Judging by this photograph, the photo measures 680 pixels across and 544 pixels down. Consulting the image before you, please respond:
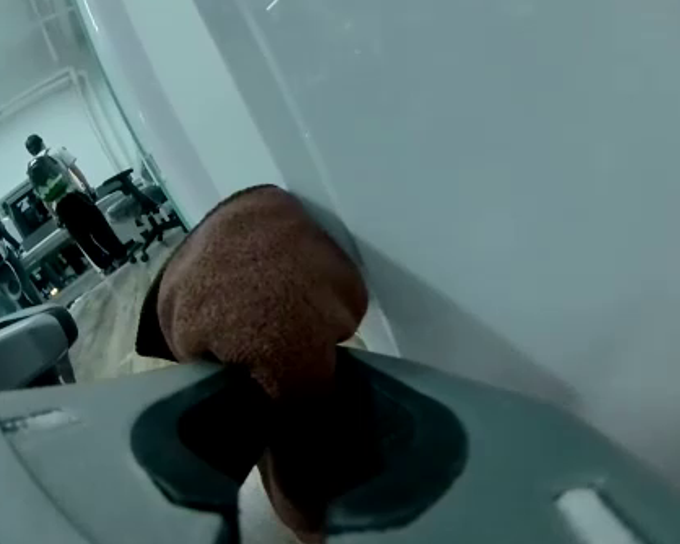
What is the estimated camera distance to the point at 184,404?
5.9cm

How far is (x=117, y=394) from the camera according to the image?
5.3cm

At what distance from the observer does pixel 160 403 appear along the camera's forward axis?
5.6 cm

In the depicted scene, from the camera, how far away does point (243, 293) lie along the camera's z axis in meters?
0.080
